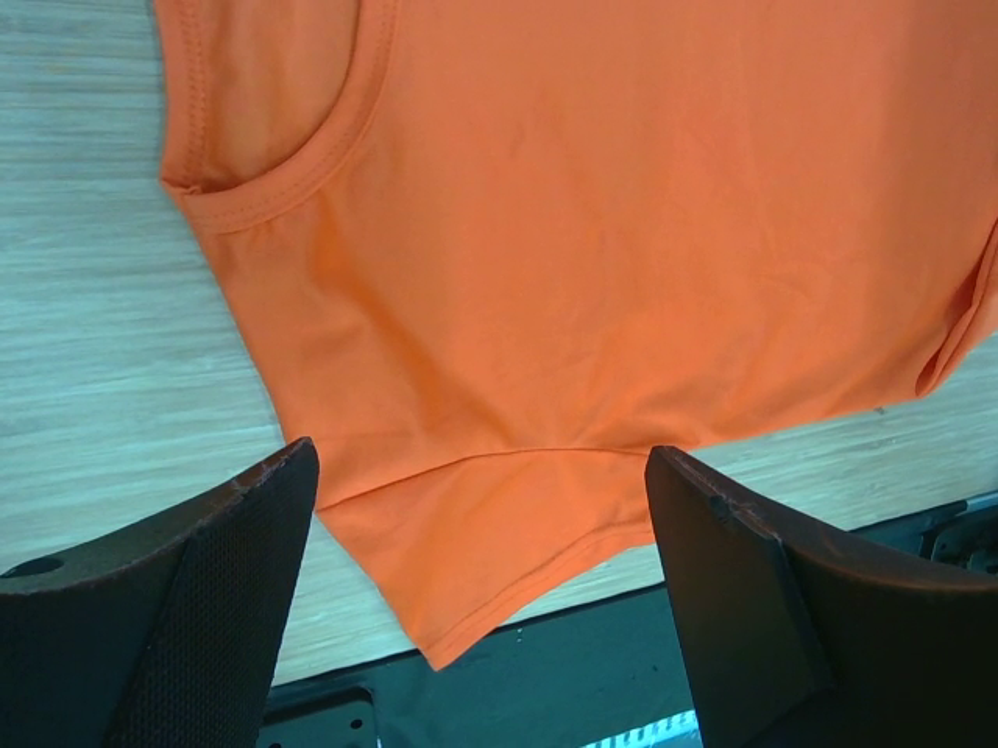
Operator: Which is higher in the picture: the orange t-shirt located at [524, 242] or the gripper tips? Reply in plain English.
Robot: The orange t-shirt located at [524, 242] is higher in the picture.
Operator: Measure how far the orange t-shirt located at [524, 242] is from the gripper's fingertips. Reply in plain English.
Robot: Approximately 153 mm.
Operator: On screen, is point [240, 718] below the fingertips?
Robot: Yes.
